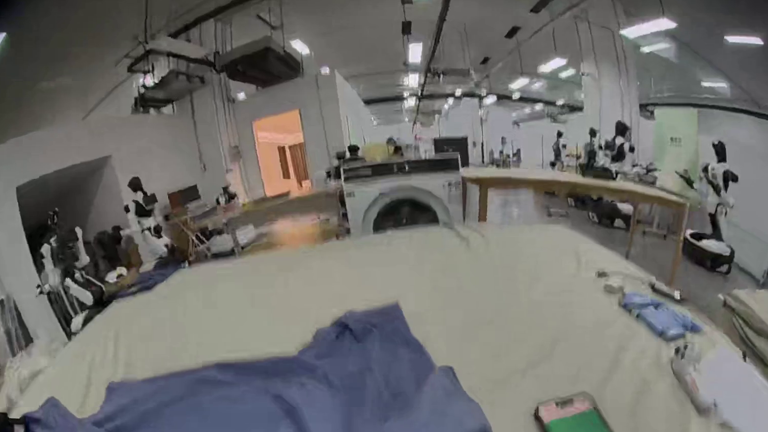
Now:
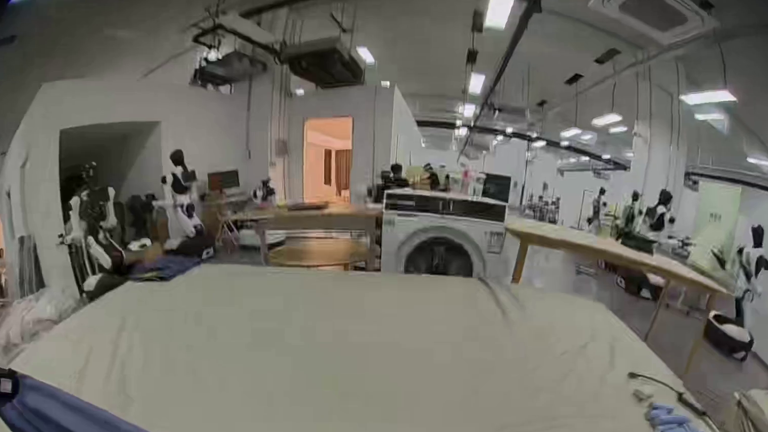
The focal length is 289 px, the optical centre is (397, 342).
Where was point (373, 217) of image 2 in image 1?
[335, 195]
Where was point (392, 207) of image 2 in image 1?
[350, 180]
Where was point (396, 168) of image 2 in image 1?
[352, 149]
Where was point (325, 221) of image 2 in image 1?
[290, 208]
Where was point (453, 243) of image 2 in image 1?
[416, 202]
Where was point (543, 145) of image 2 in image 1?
[494, 101]
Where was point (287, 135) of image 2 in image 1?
[238, 140]
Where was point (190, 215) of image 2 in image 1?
[159, 236]
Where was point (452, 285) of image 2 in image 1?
[416, 232]
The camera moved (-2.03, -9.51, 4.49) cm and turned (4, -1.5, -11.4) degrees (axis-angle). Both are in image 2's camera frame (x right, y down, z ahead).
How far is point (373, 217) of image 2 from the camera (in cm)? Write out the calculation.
Same point in image 1: (335, 195)
Lens distortion: too large to triangulate
Depth by eye: about 140.5 cm
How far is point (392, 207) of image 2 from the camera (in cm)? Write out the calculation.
Same point in image 1: (350, 180)
Lens distortion: too large to triangulate
Depth by eye: about 127.1 cm
